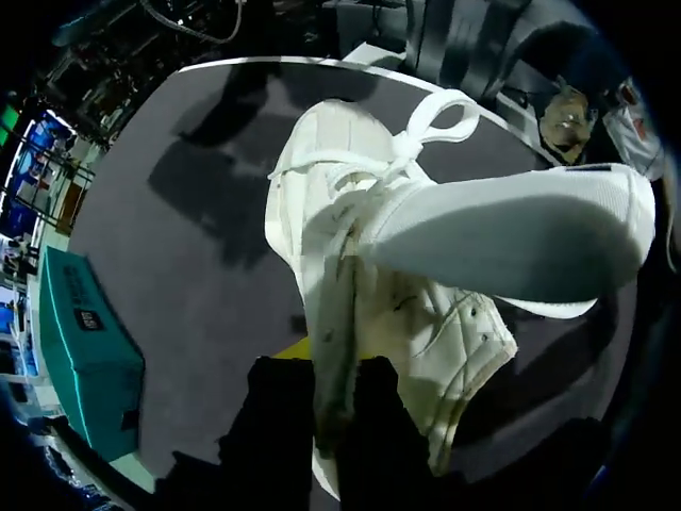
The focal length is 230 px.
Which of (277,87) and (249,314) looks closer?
(249,314)

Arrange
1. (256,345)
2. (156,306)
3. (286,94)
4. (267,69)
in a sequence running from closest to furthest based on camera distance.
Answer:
1. (256,345)
2. (156,306)
3. (286,94)
4. (267,69)

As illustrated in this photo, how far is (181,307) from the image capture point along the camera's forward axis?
0.804ft

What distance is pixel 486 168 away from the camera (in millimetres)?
245

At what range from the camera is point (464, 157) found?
25.2 centimetres

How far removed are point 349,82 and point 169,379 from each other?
0.55 metres

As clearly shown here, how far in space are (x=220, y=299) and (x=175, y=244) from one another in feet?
0.39

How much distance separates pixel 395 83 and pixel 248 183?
30.1cm

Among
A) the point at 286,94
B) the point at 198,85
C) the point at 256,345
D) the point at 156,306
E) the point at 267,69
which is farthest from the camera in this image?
the point at 198,85

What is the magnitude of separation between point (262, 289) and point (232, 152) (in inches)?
8.25

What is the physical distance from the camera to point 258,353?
0.738 ft

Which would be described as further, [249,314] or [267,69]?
[267,69]

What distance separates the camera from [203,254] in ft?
0.84

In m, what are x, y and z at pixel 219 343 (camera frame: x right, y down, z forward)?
(-0.136, 0.106, 0.230)

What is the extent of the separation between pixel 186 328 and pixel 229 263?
11.0 cm

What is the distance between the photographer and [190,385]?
0.725ft

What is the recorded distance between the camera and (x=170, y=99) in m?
0.38

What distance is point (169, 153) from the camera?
31.4cm

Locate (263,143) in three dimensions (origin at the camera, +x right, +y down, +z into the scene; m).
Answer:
(-0.101, -0.161, 0.285)

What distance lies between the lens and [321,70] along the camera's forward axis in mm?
321

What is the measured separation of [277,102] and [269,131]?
73mm

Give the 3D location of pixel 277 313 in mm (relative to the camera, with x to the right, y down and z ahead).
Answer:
(-60, 63, 232)

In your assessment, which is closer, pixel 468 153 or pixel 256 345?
pixel 256 345
